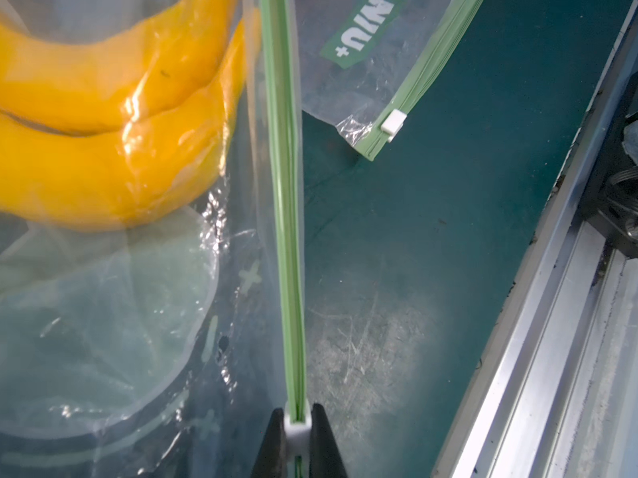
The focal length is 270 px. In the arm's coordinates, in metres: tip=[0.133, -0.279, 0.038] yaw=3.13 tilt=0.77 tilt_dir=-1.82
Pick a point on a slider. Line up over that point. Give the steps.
Slider: pixel (296, 428)
Spot straight below the gripper: (297, 398)
Offset right in the image ≈ -0.003 m
Offset up in the image ≈ -0.005 m
Image right, in the arm's axes = (cos(yaw), sin(yaw)) = (cos(3.13), sin(3.13)) = (-1.000, 0.012)
Image up, in the arm's axes = (-sin(yaw), cos(yaw)) = (-0.012, -1.000)
Move = offset right × image right + offset up × image up = -0.003 × (-1.000, 0.012) + (-0.005) × (-0.012, -1.000) = (0.003, 0.005) m
Goal = tip + move = (0.133, -0.279) + (0.003, 0.005) = (0.136, -0.274) m
Distance to move = √(0.003² + 0.005²) = 0.006 m
Lined up to begin with (within 0.02 m)? 0.006 < 0.02, so yes
